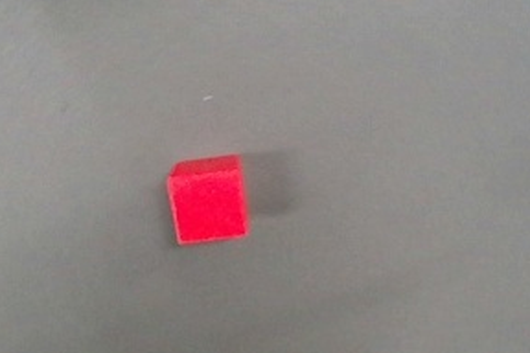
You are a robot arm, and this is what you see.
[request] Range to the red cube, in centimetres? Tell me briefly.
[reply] Maybe 35.2 centimetres.
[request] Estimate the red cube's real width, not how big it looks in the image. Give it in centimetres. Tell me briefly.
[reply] 3.7 centimetres, roughly.
